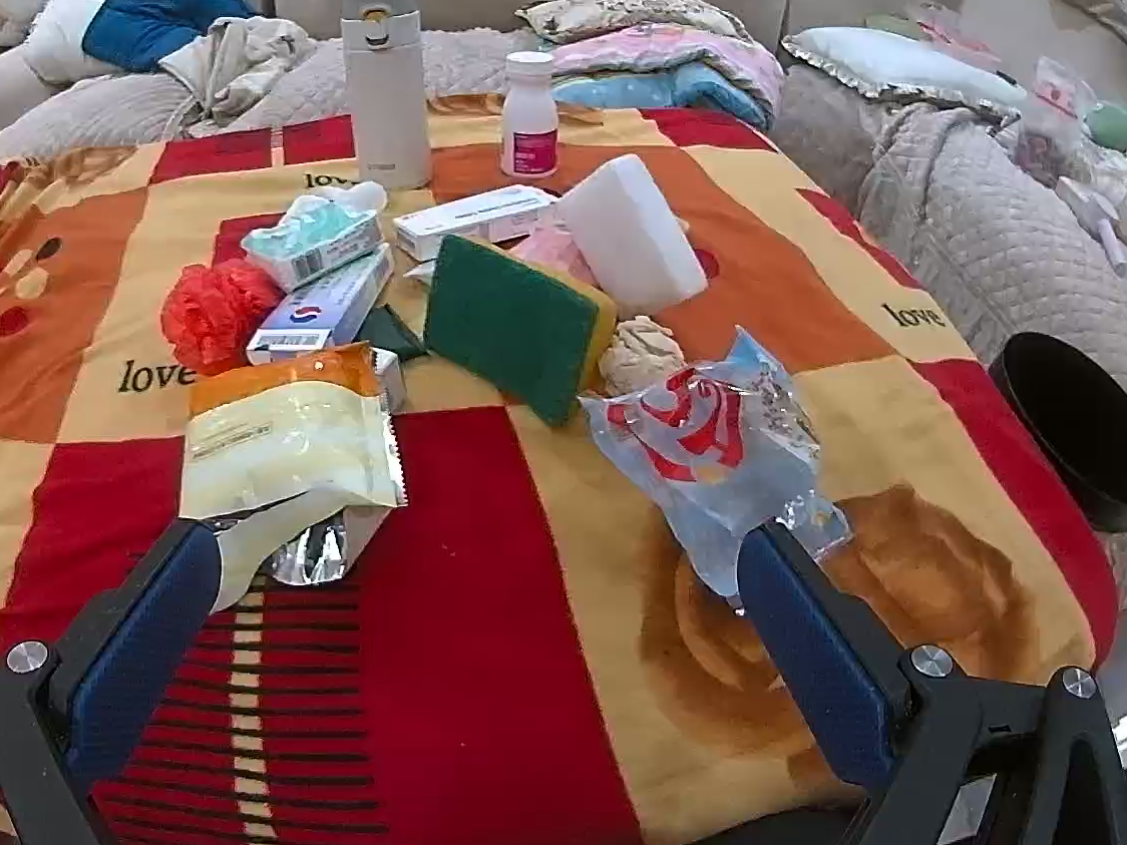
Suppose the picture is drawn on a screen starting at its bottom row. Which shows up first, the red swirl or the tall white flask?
The red swirl
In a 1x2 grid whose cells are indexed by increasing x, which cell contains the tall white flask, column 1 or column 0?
Column 0
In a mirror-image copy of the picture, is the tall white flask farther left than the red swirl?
No
